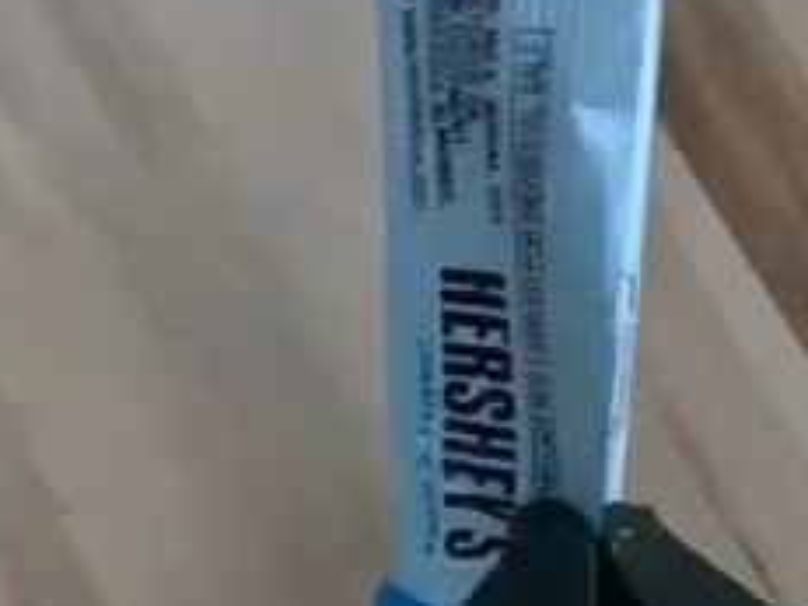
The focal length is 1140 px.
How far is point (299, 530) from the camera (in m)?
0.13
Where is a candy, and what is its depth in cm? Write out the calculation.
Location: (522, 169)
Opposite edges: (386, 206), (648, 206)
Apparent span = 648 - 386 = 262 px
True span ≈ 2.5 cm
Depth = focal length · true span / apparent span = 1140 · 2.5 / 262 = 10.9 cm
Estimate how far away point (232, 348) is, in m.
0.14
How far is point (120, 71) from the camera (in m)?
0.14
